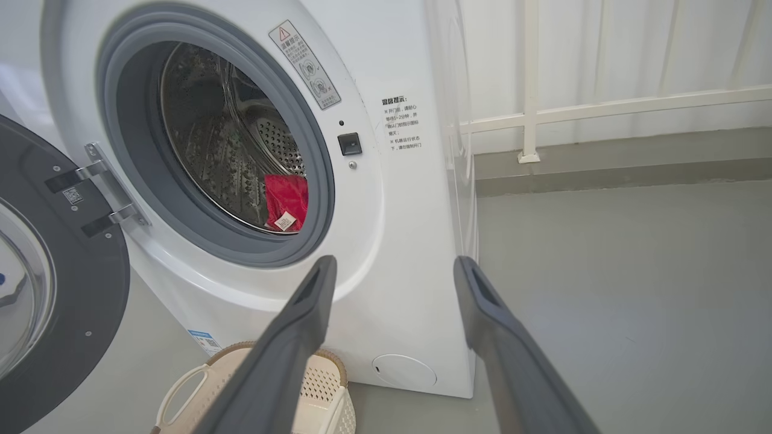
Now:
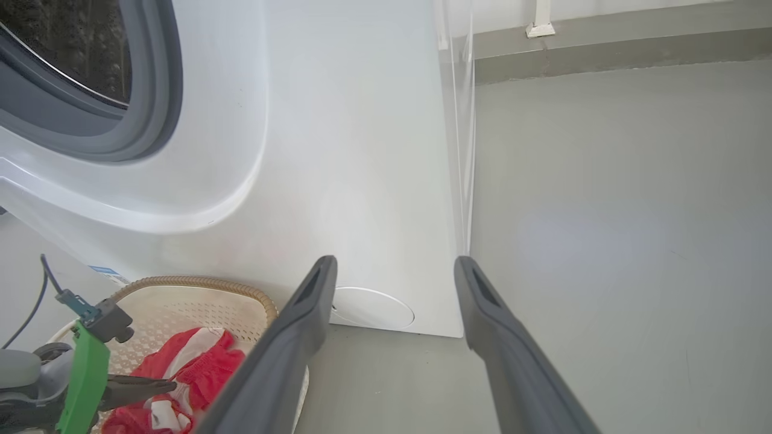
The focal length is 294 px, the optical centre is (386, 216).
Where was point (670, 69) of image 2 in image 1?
[632, 189]
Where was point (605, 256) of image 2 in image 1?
[578, 340]
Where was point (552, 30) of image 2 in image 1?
[538, 158]
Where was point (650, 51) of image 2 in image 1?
[614, 177]
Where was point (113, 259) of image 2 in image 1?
[217, 327]
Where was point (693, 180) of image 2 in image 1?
[645, 282]
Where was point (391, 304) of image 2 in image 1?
[423, 368]
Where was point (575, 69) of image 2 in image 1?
[557, 188]
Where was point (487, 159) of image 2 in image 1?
[490, 259]
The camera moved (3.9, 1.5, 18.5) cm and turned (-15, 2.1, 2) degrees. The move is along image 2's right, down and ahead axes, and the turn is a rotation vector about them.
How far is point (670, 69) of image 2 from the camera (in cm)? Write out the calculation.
Match in image 1: (632, 189)
Lens distortion: too large to triangulate
Estimated depth ≈ 64.0 cm
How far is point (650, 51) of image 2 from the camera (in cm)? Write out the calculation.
Match in image 1: (614, 177)
Lens distortion: too large to triangulate
Estimated depth ≈ 64.4 cm
